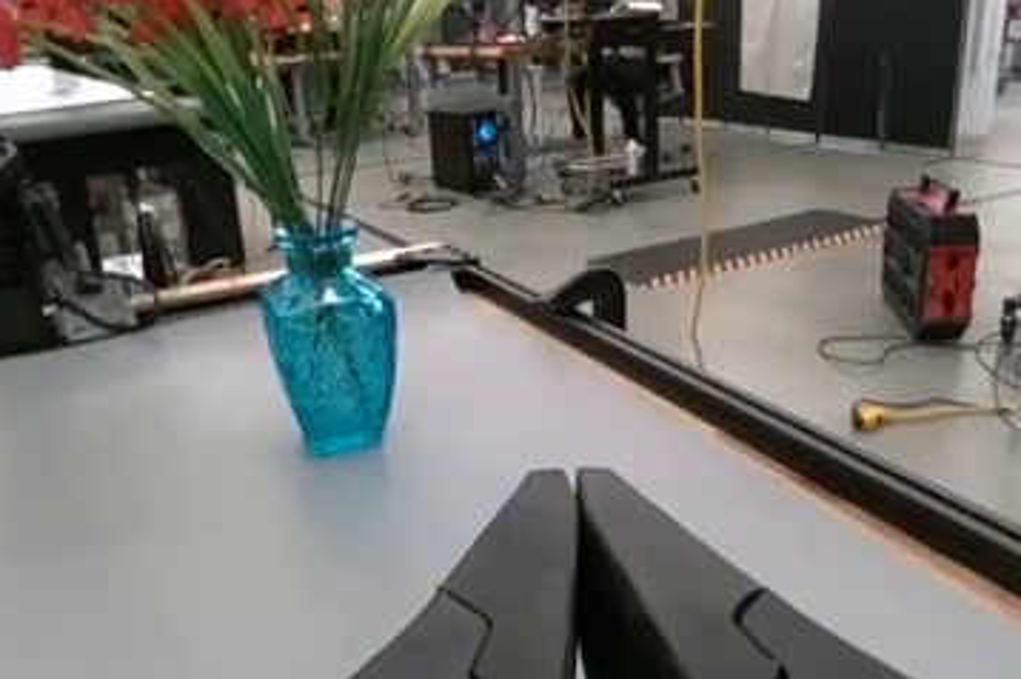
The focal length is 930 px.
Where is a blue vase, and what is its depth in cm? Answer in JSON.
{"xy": [332, 309], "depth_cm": 51.9}
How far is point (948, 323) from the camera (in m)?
3.504
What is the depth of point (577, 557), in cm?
8.2
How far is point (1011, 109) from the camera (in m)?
6.052
